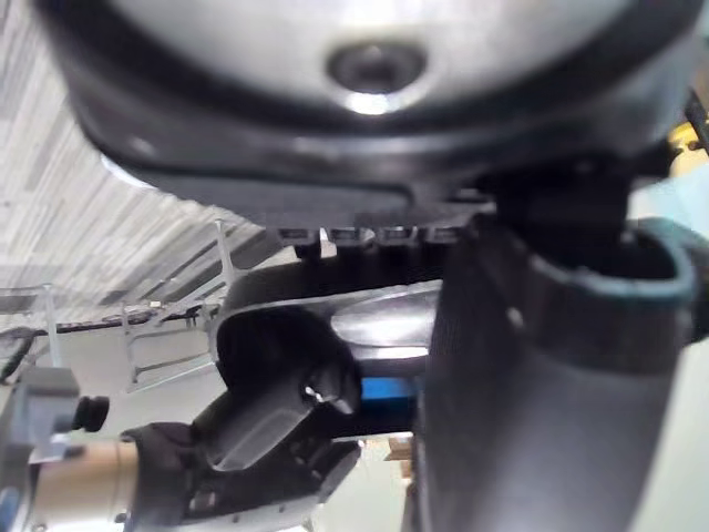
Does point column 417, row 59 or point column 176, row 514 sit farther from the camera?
Point column 176, row 514.
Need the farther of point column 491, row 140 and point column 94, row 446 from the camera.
Point column 94, row 446.
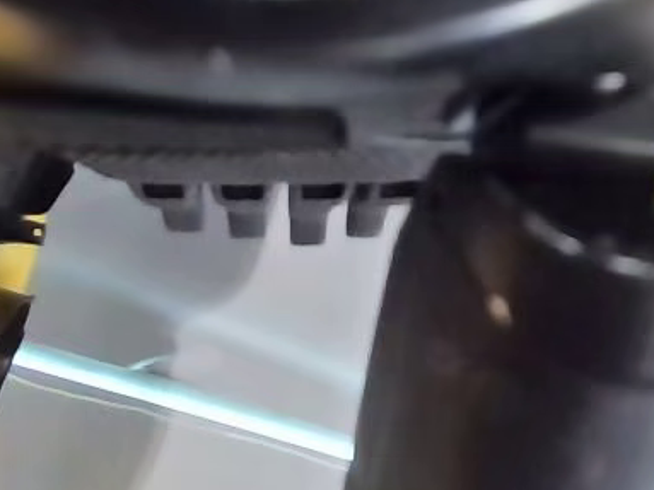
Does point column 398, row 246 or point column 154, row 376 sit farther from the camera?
Point column 154, row 376.
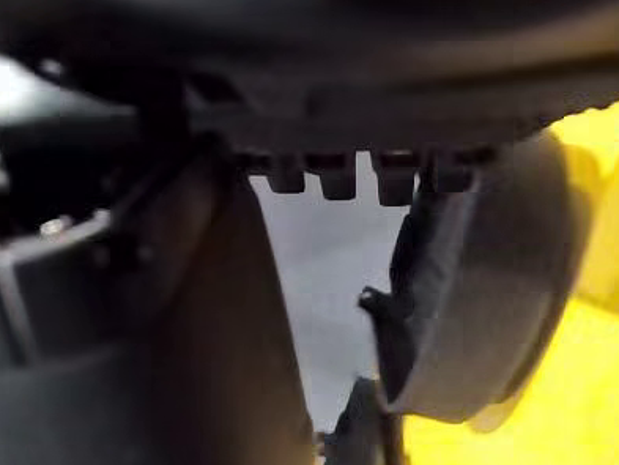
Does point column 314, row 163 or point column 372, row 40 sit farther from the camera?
Point column 314, row 163.
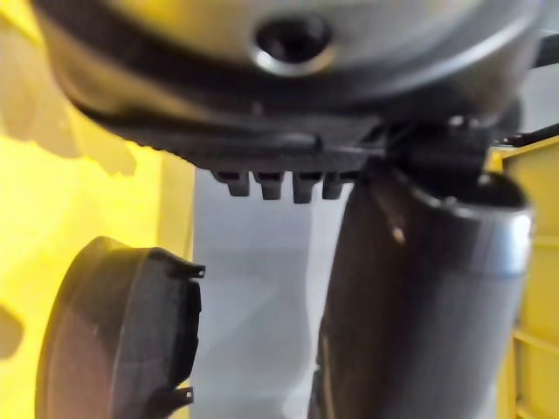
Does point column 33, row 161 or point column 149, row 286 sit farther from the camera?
Point column 149, row 286.
